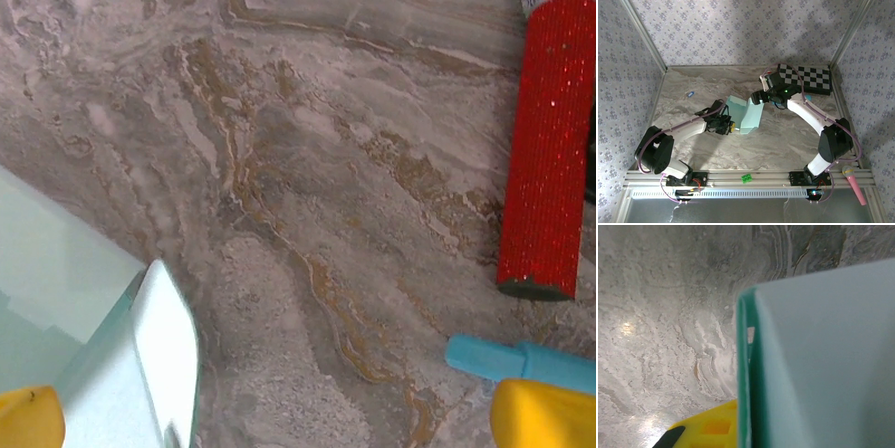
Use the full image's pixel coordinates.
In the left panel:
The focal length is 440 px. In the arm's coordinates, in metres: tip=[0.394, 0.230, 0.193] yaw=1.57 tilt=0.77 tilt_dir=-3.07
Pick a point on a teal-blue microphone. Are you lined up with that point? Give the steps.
Teal-blue microphone: at (522, 360)
Where the gripper would land, going straight down: (300, 392)
Gap right in the image ~ 0.118 m
Gap up in the image ~ 0.014 m
Image right, in the arm's axes = (cos(yaw), sin(yaw)) = (cos(1.57), sin(1.57)) = (0.001, 1.000)
Image up, in the arm's axes = (-sin(yaw), cos(yaw)) = (-1.000, 0.001)
Move = gap right * image right + gap up * image up = 0.118 * (0.001, 1.000) + 0.014 * (-1.000, 0.001) = (-0.014, 0.118) m
Goal = tip + move = (0.394, 0.230) + (-0.014, 0.118) = (0.380, 0.348) m
Length of the move = sqrt((-0.014)**2 + 0.118**2) = 0.119 m
Lined up (within 0.02 m)? 0.119 >= 0.02, so no
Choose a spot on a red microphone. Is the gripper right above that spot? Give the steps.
Red microphone: at (548, 139)
Where the gripper would land, going straight down: (300, 392)
Gap right in the image ~ 0.149 m
Gap up in the image ~ 0.134 m
Image right, in the arm's axes = (cos(yaw), sin(yaw)) = (cos(1.57), sin(1.57)) = (0.001, 1.000)
Image up, in the arm's axes = (-sin(yaw), cos(yaw)) = (-1.000, 0.001)
Move = gap right * image right + gap up * image up = 0.149 * (0.001, 1.000) + 0.134 * (-1.000, 0.001) = (-0.134, 0.149) m
Goal = tip + move = (0.394, 0.230) + (-0.134, 0.149) = (0.260, 0.379) m
Length of the move = sqrt((-0.134)**2 + 0.149**2) = 0.200 m
Lined up (within 0.02 m)? 0.200 >= 0.02, so no
